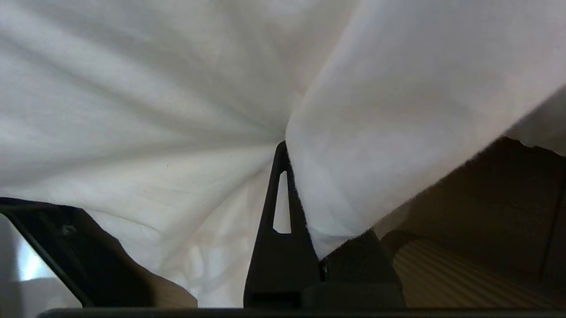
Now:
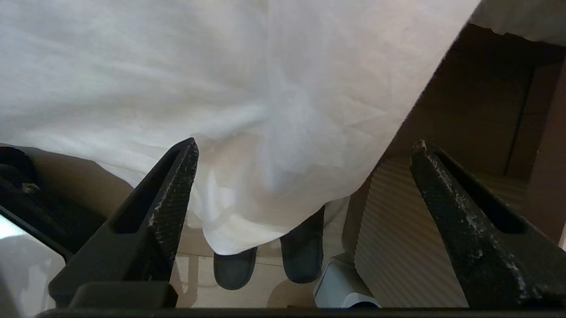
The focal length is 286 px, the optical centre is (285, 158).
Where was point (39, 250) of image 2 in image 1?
[62, 294]
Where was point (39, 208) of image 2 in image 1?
[71, 250]
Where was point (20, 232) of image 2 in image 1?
[50, 274]
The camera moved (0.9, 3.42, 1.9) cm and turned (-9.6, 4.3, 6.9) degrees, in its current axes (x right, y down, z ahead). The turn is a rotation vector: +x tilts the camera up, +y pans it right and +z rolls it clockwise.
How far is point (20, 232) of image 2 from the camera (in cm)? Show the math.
In image 1: (50, 274)
Lens distortion: small
With the camera's turn undone = (50, 274) rotated by (9.6, -4.3, -6.9) degrees = (41, 255)
Shift in y = 255 - 232 = 23 px
Pixels from centre = 255 - 158 = 97 px
Depth = (focal length * move down - pixels from centre * move ahead) / shift = (286 * 3.42 - 97 * 1.9) / 23 = (978.12 - 184.3) / 23 = 793.82 / 23 = 34.5 cm
